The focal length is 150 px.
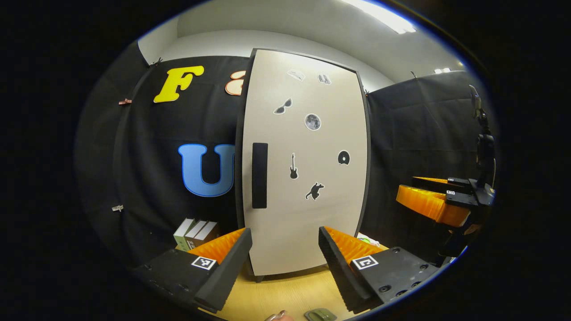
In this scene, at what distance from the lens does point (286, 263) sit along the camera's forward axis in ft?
1.142

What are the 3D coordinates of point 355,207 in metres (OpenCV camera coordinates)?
(0.223, 0.159, 0.387)

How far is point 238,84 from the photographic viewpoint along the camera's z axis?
703mm

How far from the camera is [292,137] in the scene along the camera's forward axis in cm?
33.5

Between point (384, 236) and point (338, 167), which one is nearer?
point (338, 167)

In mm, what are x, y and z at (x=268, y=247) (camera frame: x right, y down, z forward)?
(-45, 268, 330)

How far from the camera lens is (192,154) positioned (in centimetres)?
63.0

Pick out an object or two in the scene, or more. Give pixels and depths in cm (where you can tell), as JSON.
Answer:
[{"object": "wooden table", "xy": [285, 291]}, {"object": "black vertical handle", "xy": [259, 175], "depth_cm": 31.7}, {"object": "cabinet", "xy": [308, 147], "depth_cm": 34.5}]

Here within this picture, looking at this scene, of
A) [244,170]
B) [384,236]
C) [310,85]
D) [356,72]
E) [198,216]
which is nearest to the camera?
[244,170]

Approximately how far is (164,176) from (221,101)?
56.7 cm

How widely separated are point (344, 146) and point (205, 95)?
771 millimetres

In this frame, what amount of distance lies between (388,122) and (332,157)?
99.1cm

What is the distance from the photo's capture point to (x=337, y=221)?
376 mm

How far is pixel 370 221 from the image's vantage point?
981 mm

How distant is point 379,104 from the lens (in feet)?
3.194

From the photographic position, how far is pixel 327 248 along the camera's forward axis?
10.6cm

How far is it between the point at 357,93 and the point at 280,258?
64.4 cm

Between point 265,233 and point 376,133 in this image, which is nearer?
point 265,233
